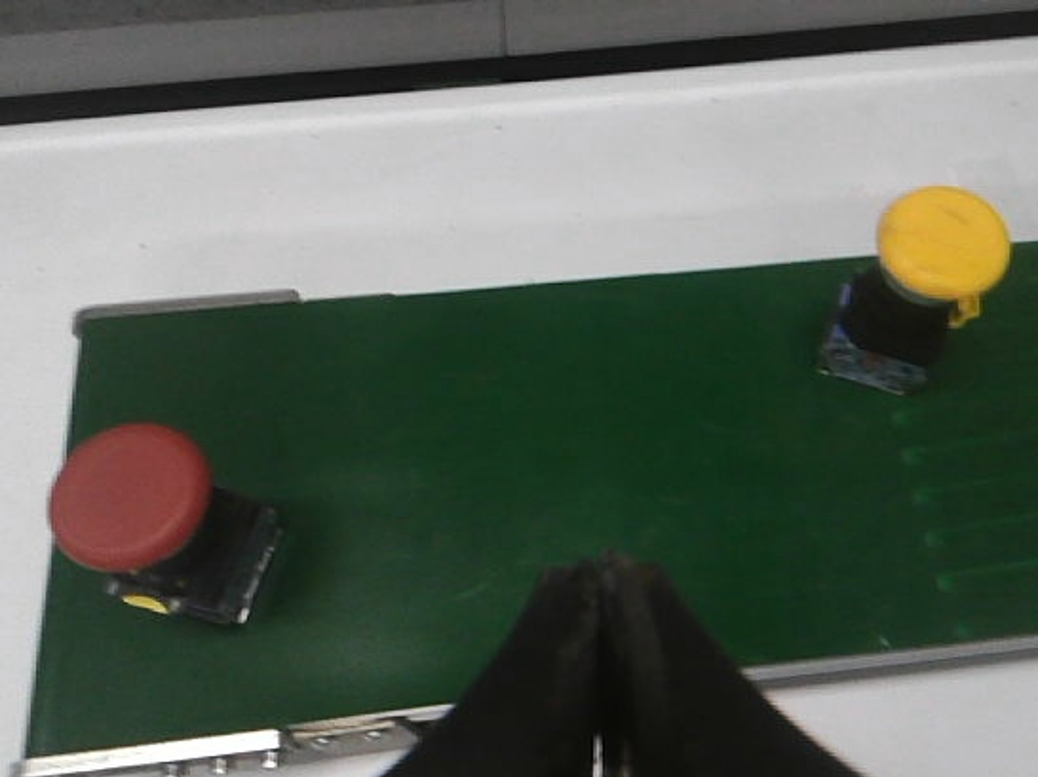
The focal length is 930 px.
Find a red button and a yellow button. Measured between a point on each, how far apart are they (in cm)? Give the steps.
Red button: pixel (134, 485), depth: about 26.1 cm
Yellow button: pixel (941, 238), depth: about 28.6 cm
Gap across the image: about 24.5 cm
Depth gap = 28.6 - 26.1 = 2.5 cm
Total distance = sqrt(gap across the image^2 + depth gap^2) = sqrt(24.5^2 + 2.5^2) = 24.6 cm
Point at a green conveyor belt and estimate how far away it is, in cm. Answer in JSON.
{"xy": [447, 445], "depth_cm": 32.0}
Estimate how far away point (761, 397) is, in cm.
33.0
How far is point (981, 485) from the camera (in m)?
0.319
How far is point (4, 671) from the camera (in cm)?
35.0
